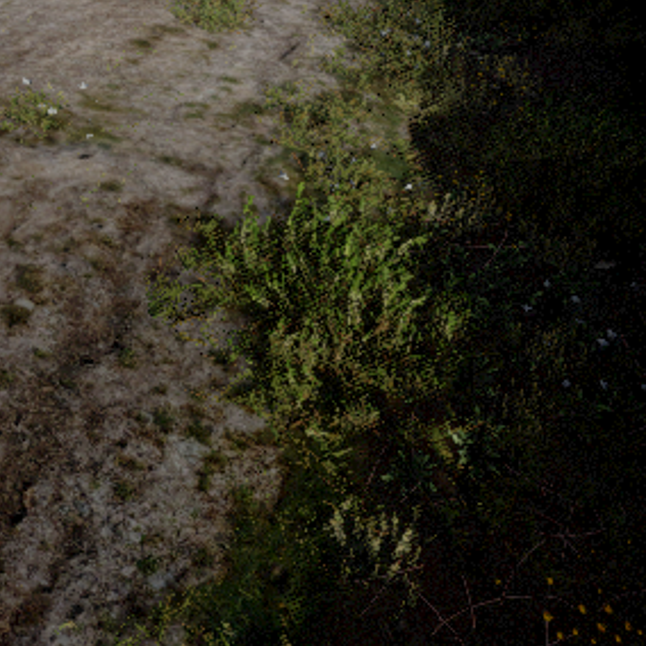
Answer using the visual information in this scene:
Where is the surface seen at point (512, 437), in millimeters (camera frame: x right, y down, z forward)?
(945, 542, 3795)

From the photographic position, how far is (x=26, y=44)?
5.78 m

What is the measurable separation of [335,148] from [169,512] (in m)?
2.76

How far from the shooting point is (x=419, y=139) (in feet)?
18.4

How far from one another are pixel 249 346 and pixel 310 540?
100cm

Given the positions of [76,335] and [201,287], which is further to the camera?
[201,287]

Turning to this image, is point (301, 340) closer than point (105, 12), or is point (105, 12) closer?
point (301, 340)

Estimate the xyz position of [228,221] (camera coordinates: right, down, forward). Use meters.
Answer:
(-0.59, -0.64, 4.43)

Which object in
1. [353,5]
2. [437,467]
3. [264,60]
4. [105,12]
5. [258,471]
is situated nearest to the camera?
[258,471]

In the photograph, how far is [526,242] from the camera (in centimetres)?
477

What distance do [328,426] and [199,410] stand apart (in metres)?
0.62

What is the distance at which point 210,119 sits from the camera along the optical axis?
17.2 feet

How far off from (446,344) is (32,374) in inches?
80.3

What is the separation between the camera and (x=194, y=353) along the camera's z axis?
3.75 meters

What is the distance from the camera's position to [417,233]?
15.3 ft

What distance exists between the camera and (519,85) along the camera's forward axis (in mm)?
6215

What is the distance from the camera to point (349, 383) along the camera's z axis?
3.80 meters

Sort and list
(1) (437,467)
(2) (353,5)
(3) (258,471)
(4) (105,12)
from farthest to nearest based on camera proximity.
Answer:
(2) (353,5) > (4) (105,12) > (1) (437,467) > (3) (258,471)

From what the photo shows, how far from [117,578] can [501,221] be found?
130 inches

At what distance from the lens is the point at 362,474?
141 inches

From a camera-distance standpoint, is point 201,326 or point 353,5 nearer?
point 201,326

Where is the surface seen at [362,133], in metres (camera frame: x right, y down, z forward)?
(0.30, -1.46, 5.38)

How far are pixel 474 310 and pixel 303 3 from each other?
412 cm
